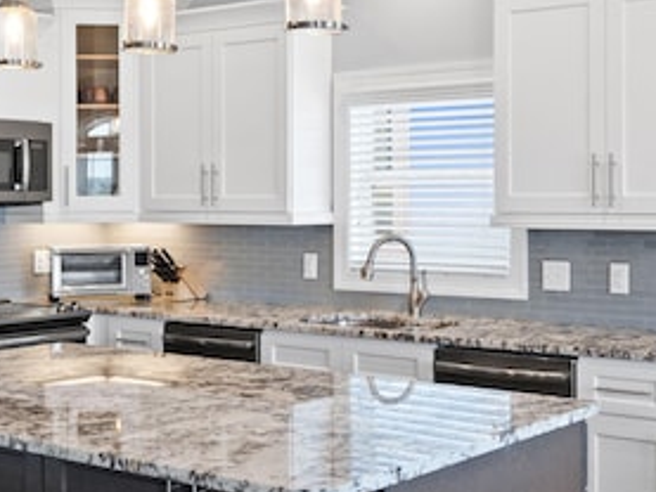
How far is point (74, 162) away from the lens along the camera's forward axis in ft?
19.3

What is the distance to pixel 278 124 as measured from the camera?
544cm

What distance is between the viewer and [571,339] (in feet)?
14.1

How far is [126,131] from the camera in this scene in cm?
594

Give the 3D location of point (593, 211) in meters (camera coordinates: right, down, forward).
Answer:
(0.99, -0.13, 4.42)

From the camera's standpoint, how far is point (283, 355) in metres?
5.02

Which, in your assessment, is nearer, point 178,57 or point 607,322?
point 607,322

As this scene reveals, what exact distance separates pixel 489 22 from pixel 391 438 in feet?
9.48

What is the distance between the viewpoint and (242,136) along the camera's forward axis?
557 centimetres

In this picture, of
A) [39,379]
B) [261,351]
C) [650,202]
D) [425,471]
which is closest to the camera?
[425,471]

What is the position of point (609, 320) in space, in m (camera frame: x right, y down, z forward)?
(1.12, 0.30, 4.71)

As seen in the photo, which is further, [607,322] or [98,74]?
[98,74]

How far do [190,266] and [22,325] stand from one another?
1060mm

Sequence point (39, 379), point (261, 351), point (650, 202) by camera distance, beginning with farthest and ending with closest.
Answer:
point (261, 351)
point (650, 202)
point (39, 379)

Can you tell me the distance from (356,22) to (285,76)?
17.2 inches

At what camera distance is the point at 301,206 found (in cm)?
544

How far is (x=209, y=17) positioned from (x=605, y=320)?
2.35 meters

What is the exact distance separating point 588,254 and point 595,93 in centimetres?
72

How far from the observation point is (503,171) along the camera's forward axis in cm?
464

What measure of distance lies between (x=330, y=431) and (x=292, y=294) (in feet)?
10.4

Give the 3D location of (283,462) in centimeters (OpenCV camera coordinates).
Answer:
(-9, 42, 232)

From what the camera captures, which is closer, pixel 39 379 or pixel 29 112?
pixel 39 379

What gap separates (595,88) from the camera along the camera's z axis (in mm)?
4375
